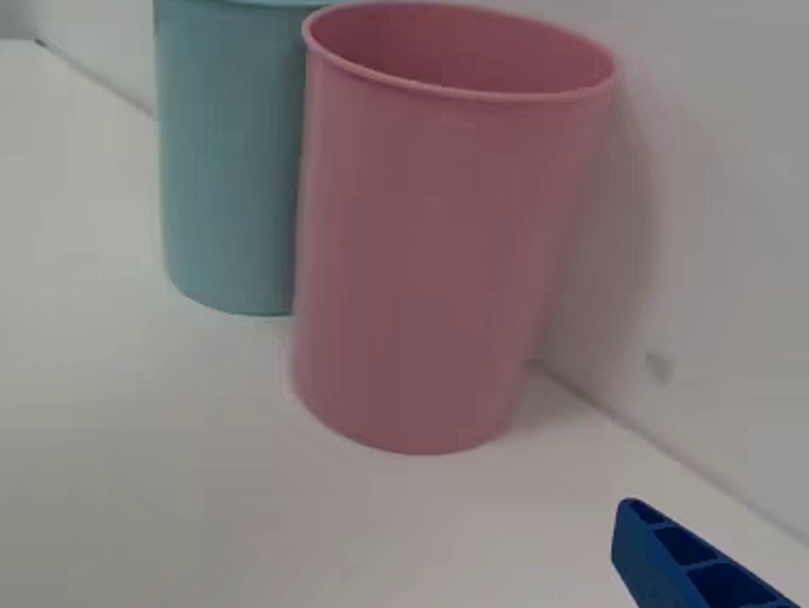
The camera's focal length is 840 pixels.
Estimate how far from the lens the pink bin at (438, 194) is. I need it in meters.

Approx. 0.405 meters.

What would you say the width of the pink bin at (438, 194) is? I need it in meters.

Approx. 0.146 meters.

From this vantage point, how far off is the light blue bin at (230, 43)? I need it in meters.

Approx. 0.493 meters.

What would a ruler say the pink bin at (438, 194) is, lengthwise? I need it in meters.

Approx. 0.265 meters.

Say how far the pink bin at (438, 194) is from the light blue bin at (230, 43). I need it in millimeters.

Approx. 171 millimeters.

